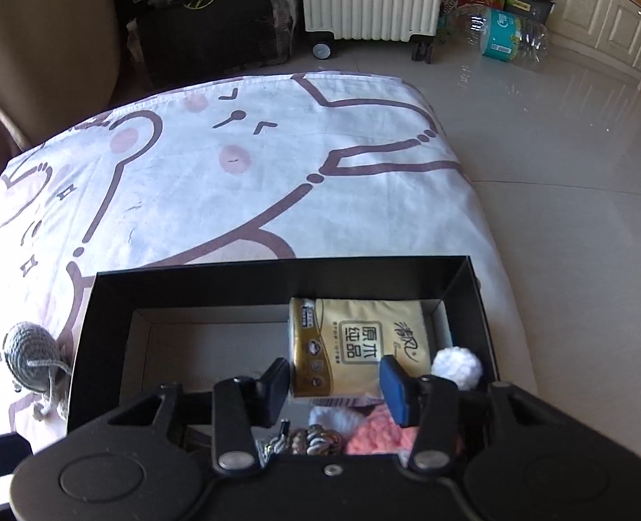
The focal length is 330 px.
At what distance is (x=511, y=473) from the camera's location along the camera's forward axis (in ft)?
0.143

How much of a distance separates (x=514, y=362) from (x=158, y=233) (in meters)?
0.288

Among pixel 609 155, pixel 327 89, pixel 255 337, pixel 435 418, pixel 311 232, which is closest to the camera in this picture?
pixel 435 418

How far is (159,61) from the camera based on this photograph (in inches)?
26.26

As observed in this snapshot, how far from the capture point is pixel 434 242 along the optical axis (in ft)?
0.771

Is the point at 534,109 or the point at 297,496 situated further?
the point at 534,109

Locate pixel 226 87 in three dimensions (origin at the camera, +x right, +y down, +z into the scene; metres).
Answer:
(-0.117, -0.214, 0.360)

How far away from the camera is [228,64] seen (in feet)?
2.357

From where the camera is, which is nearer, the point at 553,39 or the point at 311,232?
the point at 311,232

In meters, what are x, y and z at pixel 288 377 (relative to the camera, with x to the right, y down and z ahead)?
(-0.014, 0.051, 0.139)

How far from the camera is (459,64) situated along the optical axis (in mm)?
761

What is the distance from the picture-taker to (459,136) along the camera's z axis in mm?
574

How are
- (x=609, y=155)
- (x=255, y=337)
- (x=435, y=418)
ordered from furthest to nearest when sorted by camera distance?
(x=609, y=155)
(x=255, y=337)
(x=435, y=418)

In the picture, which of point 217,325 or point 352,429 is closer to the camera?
point 352,429

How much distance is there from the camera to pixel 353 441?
0.134 meters

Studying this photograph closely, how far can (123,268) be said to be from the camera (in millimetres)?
237

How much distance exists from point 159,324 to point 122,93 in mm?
909

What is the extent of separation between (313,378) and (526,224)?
46.4 cm

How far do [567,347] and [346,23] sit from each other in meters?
0.845

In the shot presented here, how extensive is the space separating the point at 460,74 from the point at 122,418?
3.088 ft

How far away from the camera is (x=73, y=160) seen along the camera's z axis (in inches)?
13.27

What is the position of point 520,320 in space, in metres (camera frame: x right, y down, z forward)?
(0.151, 0.044, 0.217)

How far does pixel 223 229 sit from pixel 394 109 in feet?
0.730
